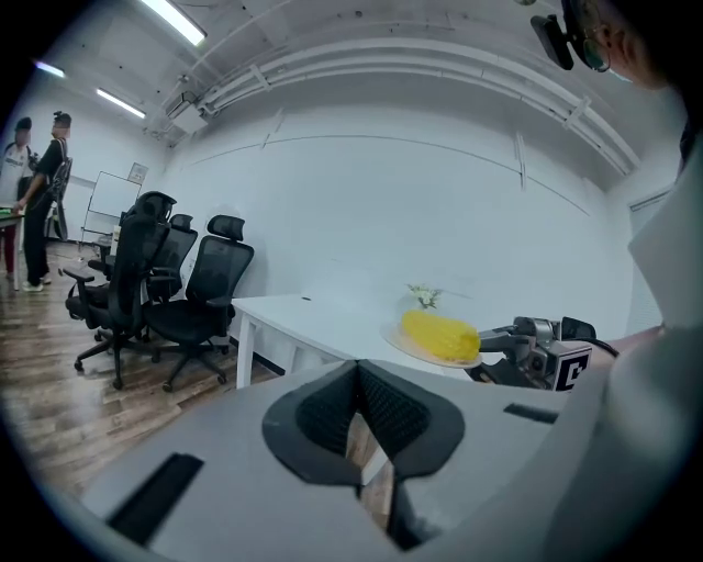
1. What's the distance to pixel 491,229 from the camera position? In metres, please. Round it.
~0.95 m.
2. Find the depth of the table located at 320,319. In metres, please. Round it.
~0.78 m.
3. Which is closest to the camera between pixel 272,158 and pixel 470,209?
Pixel 470,209.
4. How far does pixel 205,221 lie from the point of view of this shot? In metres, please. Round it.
~1.26 m.
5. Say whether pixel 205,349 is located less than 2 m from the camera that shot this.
Yes.
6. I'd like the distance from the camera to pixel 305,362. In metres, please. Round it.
~1.25 m.
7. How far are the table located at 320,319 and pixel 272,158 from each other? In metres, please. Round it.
~1.71 m.
